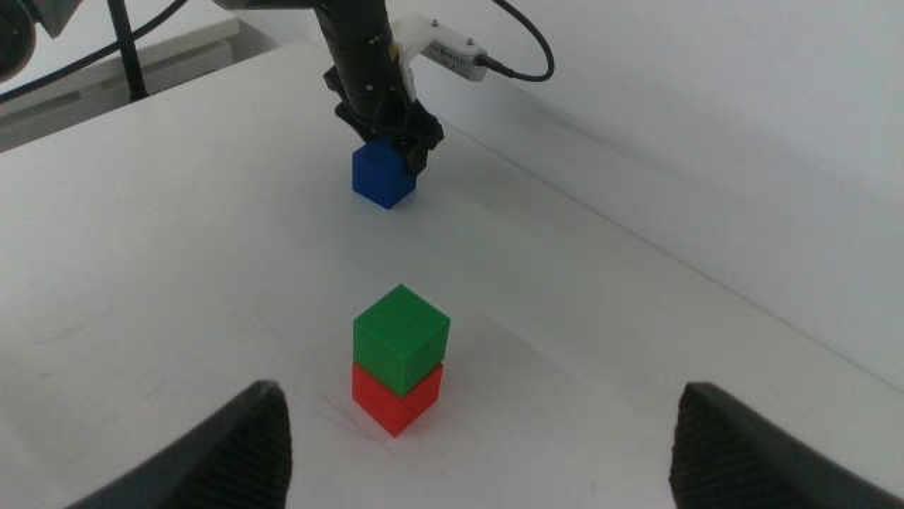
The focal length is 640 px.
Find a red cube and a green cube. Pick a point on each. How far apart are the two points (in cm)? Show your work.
Red cube: pixel (393, 410), depth ≈ 49.0 cm
Green cube: pixel (403, 325), depth ≈ 44.9 cm
Gap in the image plane ≈ 7.0 cm
Depth gap = 49.0 - 44.9 = 4.1 cm
Total distance = √(gap in the image plane² + depth gap²) = √(7.0² + 4.1²) = 8.1 cm
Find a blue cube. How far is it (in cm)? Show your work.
Position in the image: (384, 183)
Edges: (361, 149), (396, 202)
Apparent span = √((396 - 361)² + (202 - 149)²) = 64 px
True span ≈ 7.1 cm
Distance from the camera = focal length · true span / apparent span = 640 · 7.1 / 64 = 71.0 cm
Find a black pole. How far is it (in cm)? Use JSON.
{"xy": [130, 72], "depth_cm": 79.3}
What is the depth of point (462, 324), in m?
0.606
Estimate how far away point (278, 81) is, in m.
0.855
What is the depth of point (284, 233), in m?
0.657
